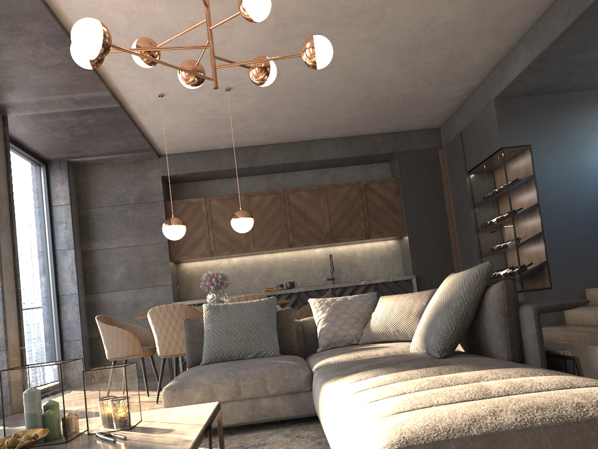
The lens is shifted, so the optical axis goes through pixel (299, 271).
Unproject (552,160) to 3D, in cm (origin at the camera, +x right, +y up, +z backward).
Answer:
(284, 125, -578)

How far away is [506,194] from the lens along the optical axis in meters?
5.79

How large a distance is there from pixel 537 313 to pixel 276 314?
1927mm

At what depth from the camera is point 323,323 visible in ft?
11.8

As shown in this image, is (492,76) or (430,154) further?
(430,154)

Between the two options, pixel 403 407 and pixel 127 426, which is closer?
pixel 403 407

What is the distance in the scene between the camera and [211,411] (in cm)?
197

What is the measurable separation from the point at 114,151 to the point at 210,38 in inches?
162

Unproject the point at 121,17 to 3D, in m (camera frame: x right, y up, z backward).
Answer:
(-1.37, 1.96, -3.98)

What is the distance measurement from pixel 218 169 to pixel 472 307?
18.4 ft

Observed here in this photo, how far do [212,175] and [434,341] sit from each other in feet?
19.1

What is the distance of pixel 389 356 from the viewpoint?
2535 mm

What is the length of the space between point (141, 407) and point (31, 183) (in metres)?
3.67

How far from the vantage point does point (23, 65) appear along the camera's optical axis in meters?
4.43

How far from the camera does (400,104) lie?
647 cm

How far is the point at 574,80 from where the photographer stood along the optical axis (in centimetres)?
555

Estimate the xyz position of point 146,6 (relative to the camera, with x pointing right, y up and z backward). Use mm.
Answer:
(-1147, 1997, -3889)

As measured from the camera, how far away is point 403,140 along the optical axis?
749 centimetres

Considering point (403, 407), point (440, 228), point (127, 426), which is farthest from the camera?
point (440, 228)

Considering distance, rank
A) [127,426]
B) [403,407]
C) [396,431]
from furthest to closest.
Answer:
[127,426] → [403,407] → [396,431]

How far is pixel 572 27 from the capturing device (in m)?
4.35

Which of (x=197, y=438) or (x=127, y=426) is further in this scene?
(x=127, y=426)

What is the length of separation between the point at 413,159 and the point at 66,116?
4575mm
